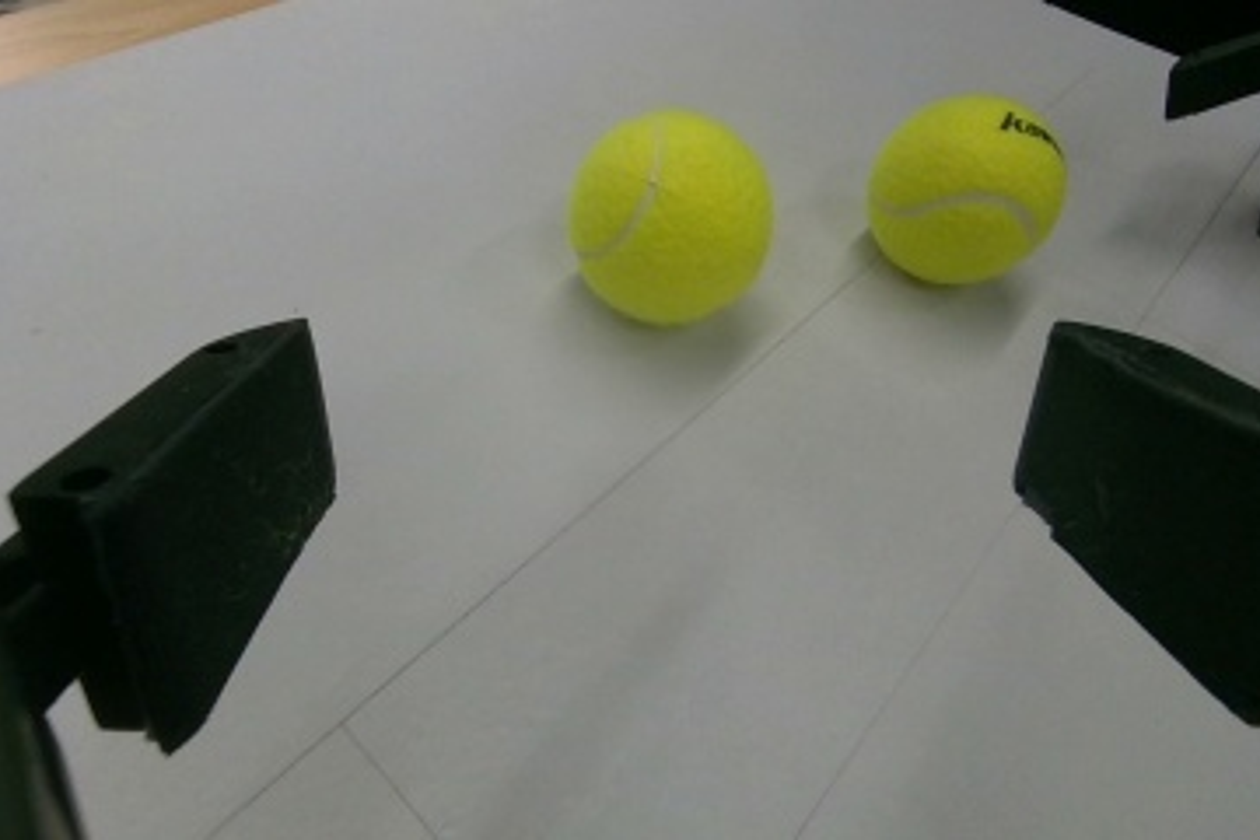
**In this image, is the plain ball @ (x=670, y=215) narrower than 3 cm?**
no

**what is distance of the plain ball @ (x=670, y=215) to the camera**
21.6 cm

